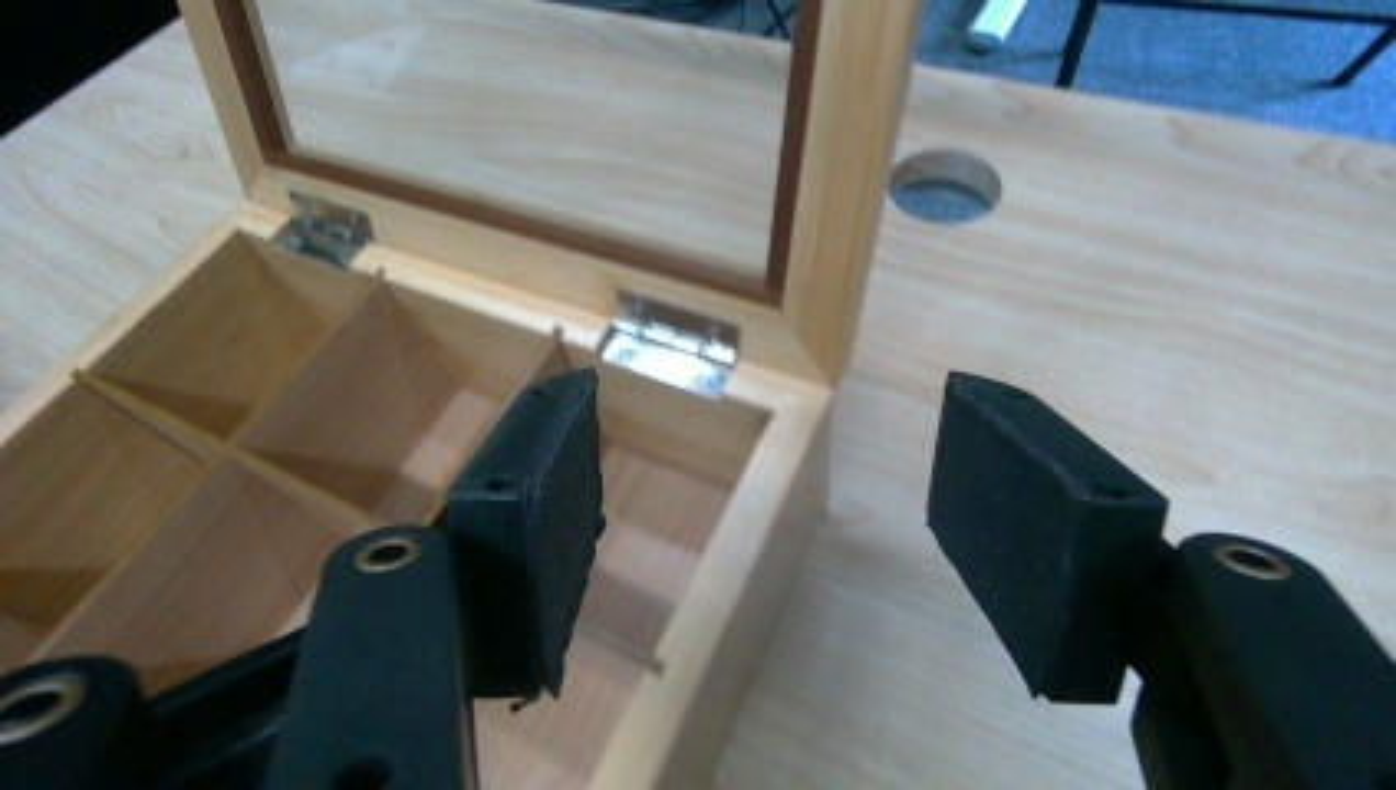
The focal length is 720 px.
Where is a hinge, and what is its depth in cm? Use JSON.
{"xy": [670, 343], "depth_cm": 19.8}
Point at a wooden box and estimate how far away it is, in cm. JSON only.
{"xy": [472, 245], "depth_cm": 21.7}
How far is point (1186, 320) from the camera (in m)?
0.268
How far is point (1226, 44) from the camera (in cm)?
127.9
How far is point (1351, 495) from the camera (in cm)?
22.5
